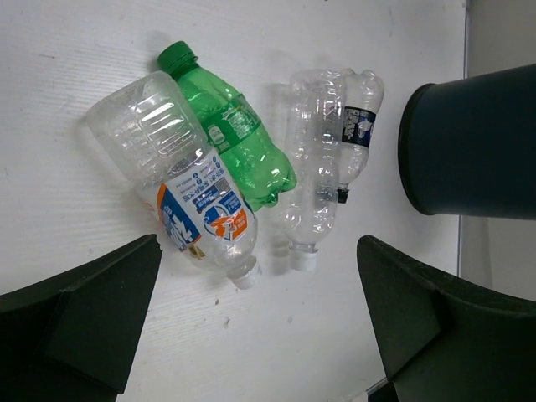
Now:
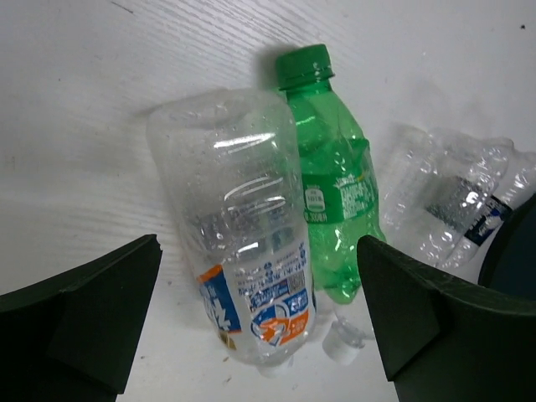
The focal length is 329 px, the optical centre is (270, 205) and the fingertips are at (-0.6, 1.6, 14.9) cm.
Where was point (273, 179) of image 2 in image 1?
[175, 117]
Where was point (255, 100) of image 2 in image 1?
[147, 77]
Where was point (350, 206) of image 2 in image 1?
[239, 129]
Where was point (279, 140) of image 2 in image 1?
[168, 91]
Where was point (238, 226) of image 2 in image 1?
[164, 152]
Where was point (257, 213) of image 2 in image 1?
[173, 141]
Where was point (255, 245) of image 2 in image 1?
[181, 162]
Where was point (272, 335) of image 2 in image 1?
[223, 231]
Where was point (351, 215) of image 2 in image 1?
[243, 135]
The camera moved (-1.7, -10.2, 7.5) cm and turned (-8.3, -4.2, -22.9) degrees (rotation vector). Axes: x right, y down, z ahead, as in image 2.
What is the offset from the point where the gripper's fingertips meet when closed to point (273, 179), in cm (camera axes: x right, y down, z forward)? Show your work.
In image 1: (175, 117)
Lens distortion: small
Corrected for the turn = (175, 117) rotated by (8.3, 4.2, 22.9) degrees = (248, 39)
Disparity in y = 39 - 179 = -140 px
Pixels from centre = 39 - 205 = -166 px
Depth = (focal length * move down - pixels from centre * move ahead) / disparity = (329 * (-10.2) - (-166) * 7.5) / (-140) = (-3355.8 - (-1245)) / (-140) = -2110.8 / (-140) = 15.1 cm
Right of the camera = (x - centre x) * depth / focal length = (273 - 270) * 15.1 / 329 = 0.1 cm
Down from the camera = (y - centre y) * depth / focal length = (179 - 205) * 15.1 / 329 = -1.2 cm
Offset = (right, down, depth) - fingertips = (0.1, -1.2, 15.1) - (-0.6, 1.6, 14.9) = (0.7, -2.8, 0.2) cm
Would closing now pinch that exact spot? no
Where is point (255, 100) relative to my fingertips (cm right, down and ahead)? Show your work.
In image 1: (147, 77)
Lens distortion: small
Corrected for the turn = (147, 77) rotated by (8.3, 4.2, 22.9) degrees = (237, -14)
Disparity in y = -14 - 100 = -114 px
Pixels from centre = -14 - 205 = -219 px
Depth = (focal length * move down - pixels from centre * move ahead) / disparity = (329 * (-10.2) - (-219) * 7.5) / (-114) = (-3355.8 - (-1642.5)) / (-114) = -1713.3 / (-114) = 15.0 cm
Right of the camera = (x - centre x) * depth / focal length = (255 - 270) * 15.0 / 329 = -0.7 cm
Down from the camera = (y - centre y) * depth / focal length = (100 - 205) * 15.0 / 329 = -4.8 cm
Offset = (right, down, depth) - fingertips = (-0.7, -4.8, 15.0) - (-0.6, 1.6, 14.9) = (-0.1, -6.4, 0.1) cm
Would closing now pinch that exact spot? no
